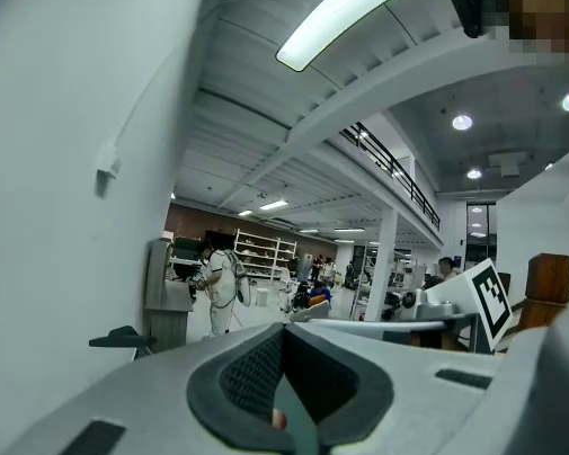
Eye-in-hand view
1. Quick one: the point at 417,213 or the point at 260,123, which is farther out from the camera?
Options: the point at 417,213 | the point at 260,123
the point at 417,213
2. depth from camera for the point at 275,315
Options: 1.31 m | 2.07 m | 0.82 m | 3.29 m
3.29 m
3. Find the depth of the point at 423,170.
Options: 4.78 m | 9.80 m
4.78 m
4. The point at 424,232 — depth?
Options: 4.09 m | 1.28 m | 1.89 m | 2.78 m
4.09 m
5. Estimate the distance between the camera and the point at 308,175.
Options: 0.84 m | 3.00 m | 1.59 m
3.00 m
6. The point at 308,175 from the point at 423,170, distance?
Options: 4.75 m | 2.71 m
4.75 m
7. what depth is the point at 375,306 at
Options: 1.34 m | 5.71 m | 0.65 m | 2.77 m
2.77 m
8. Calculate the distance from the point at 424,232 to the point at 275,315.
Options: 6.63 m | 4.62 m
4.62 m
